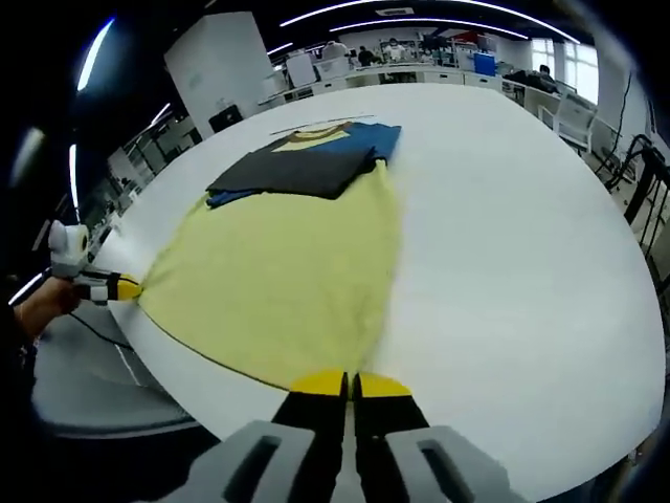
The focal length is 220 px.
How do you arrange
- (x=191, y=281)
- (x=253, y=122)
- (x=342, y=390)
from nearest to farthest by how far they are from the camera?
(x=342, y=390)
(x=191, y=281)
(x=253, y=122)

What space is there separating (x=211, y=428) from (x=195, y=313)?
10.9 centimetres

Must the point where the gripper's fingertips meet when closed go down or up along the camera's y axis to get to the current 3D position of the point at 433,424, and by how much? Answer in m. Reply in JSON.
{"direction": "down", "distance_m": 0.027}

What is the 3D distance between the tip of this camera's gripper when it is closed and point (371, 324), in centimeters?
2.2

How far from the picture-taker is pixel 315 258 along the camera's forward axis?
0.175 metres

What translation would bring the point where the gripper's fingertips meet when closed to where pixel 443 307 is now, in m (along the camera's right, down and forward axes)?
(0.050, -0.031, 0.000)

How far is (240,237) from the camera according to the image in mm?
224

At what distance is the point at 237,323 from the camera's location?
15.4 cm

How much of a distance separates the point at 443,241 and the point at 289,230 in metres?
0.140

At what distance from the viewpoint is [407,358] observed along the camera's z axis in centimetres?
11.5

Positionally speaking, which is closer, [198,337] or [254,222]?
[198,337]

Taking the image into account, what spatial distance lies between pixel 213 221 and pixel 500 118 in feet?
1.946

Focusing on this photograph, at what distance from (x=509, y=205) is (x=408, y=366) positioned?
0.573ft

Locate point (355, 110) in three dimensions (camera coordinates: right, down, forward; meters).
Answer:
(0.024, -0.403, 0.457)

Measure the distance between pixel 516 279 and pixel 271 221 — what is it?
0.764 ft

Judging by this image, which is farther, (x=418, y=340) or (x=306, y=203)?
(x=306, y=203)

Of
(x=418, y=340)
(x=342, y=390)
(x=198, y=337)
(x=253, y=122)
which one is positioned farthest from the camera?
(x=253, y=122)

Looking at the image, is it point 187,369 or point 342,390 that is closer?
point 342,390

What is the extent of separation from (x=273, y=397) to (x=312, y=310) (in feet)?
0.212

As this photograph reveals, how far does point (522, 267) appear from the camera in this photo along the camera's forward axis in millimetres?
126

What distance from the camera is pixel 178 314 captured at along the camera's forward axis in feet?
0.594

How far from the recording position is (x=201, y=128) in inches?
85.18

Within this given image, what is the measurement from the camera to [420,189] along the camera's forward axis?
20.2 cm

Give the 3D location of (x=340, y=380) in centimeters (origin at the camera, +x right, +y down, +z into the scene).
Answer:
(-0.3, 5.3, 9.5)

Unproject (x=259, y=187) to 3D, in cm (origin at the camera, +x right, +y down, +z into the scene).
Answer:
(-12.2, -11.4, 27.7)

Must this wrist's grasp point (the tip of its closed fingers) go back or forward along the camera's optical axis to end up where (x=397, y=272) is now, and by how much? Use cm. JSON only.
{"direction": "forward", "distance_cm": 2.4}

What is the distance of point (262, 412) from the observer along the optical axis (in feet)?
0.367
